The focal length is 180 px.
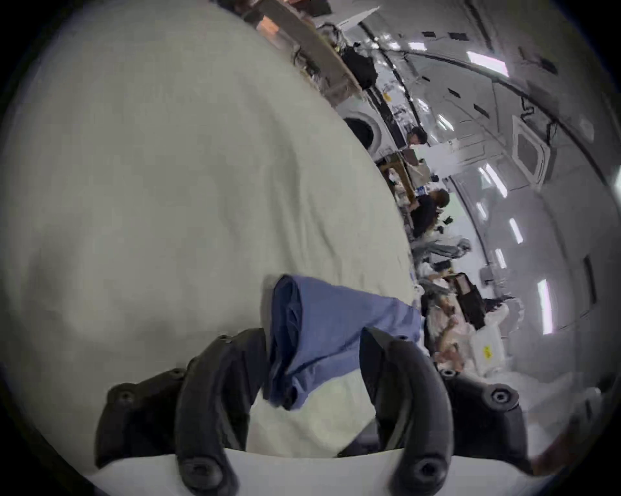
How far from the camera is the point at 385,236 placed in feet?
1.89

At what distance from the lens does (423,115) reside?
17.670ft

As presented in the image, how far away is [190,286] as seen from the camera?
10.2 cm

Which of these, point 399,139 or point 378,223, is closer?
point 378,223

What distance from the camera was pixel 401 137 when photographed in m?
1.14

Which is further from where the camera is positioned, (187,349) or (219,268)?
(219,268)

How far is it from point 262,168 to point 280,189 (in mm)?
31

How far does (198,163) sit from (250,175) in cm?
5.5

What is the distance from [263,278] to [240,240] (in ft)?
0.12

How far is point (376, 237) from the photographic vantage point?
19.18 inches

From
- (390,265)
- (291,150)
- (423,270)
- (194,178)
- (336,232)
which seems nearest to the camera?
(194,178)

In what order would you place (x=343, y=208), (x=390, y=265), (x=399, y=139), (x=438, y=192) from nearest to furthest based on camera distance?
(x=343, y=208) → (x=390, y=265) → (x=399, y=139) → (x=438, y=192)

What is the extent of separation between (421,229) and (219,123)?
1.91 meters

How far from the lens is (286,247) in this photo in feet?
0.61

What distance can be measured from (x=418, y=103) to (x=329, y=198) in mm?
8754

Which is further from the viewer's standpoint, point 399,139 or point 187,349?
point 399,139

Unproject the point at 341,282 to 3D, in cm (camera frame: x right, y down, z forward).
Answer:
(4.4, 4.8, 25.8)

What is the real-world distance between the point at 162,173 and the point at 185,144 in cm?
3.8

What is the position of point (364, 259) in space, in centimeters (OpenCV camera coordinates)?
(10.6, 2.1, 35.5)

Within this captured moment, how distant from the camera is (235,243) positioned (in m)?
0.14

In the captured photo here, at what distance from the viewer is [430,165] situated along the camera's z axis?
5.20 meters

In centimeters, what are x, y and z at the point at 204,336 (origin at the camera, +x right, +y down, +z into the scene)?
(-6.9, 5.7, 9.9)

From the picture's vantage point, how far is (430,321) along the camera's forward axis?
1.29 metres
